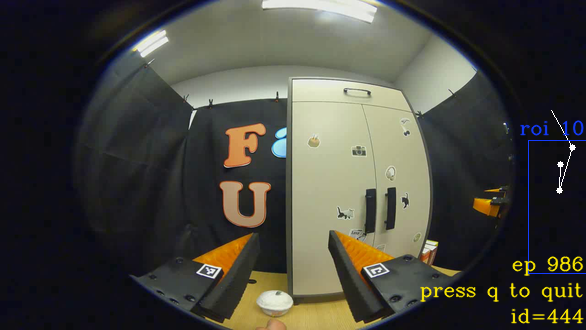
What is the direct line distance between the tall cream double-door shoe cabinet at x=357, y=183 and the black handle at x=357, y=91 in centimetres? 42.0 centimetres
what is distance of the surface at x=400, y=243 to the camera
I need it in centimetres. 31.7 centimetres
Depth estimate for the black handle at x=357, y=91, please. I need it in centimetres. 48.2 centimetres
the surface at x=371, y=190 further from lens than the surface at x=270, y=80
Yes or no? no
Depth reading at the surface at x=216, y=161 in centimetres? 85.5 centimetres
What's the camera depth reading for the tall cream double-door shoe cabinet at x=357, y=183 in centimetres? 39.7 centimetres
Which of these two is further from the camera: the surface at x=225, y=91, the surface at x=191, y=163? the surface at x=225, y=91
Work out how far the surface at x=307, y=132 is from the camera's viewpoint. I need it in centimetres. 44.2 centimetres
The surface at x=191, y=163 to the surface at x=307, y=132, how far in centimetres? 77.9 centimetres
